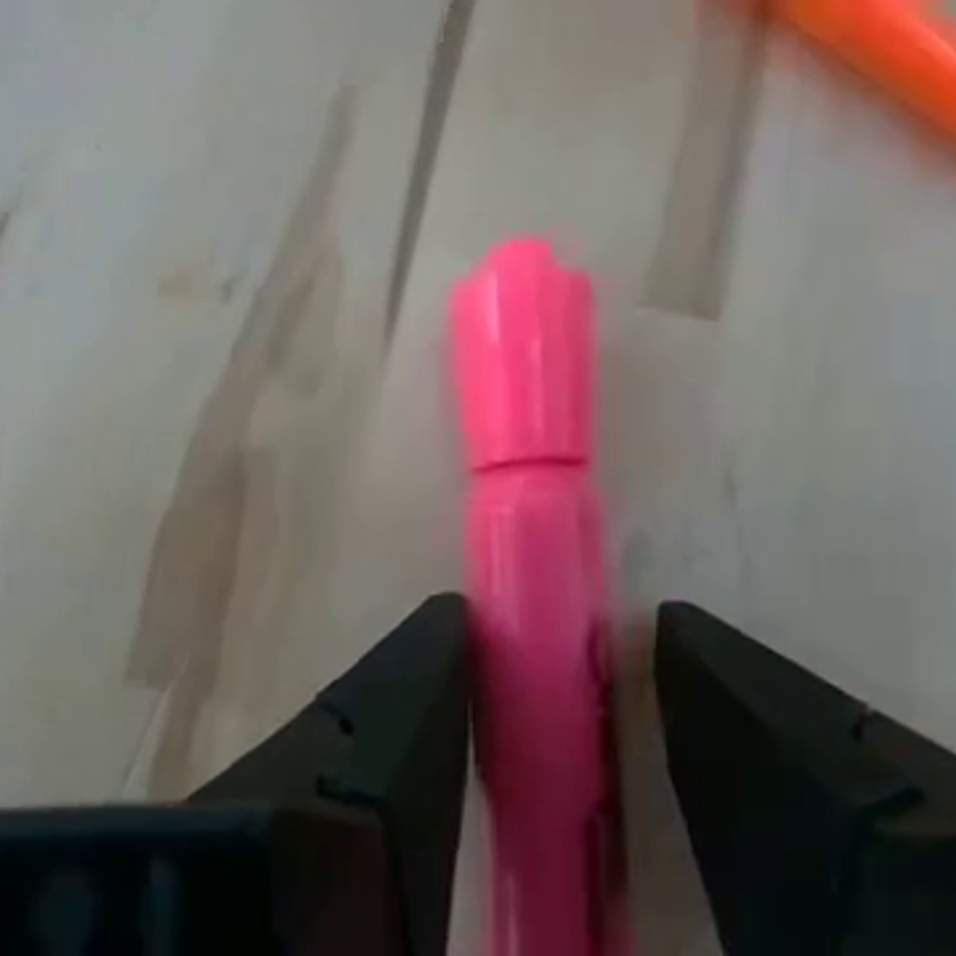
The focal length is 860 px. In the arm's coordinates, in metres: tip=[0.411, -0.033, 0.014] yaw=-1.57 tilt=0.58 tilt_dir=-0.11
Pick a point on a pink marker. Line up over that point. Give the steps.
Pink marker: at (532, 505)
Where the gripper would land: (573, 635)
Offset right in the image ≈ -0.006 m
Offset up in the image ≈ 0.015 m
Image right, in the arm's axes = (cos(yaw), sin(yaw)) = (cos(-1.57), sin(-1.57)) = (0.001, -1.000)
Image up, in the arm's axes = (-sin(yaw), cos(yaw)) = (1.000, 0.001)
Move = offset right × image right + offset up × image up = -0.006 × (0.001, -1.000) + 0.015 × (1.000, 0.001) = (0.015, 0.006) m
Target = tip + move = (0.411, -0.033) + (0.015, 0.006) = (0.426, -0.027) m
Distance to move = √(0.015² + 0.006²) = 0.016 m
Lined up before moving (within 0.02 m)? 0.016 < 0.02, so yes
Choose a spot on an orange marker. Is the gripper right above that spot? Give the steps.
Orange marker: at (941, 80)
Where the gripper would land: (573, 635)
Offset right in the image ≈ 0.053 m
Offset up in the image ≈ 0.076 m
Image right, in the arm's axes = (cos(yaw), sin(yaw)) = (cos(-1.57), sin(-1.57)) = (0.001, -1.000)
Image up, in the arm's axes = (-sin(yaw), cos(yaw)) = (1.000, 0.001)
Move = offset right × image right + offset up × image up = 0.053 × (0.001, -1.000) + 0.076 × (1.000, 0.001) = (0.076, -0.053) m
Target = tip + move = (0.411, -0.033) + (0.076, -0.053) = (0.487, -0.086) m
Distance to move = √(0.076² + (-0.053)²) = 0.093 m
Lined up (within 0.02 m)? 0.093 ≥ 0.02, so no
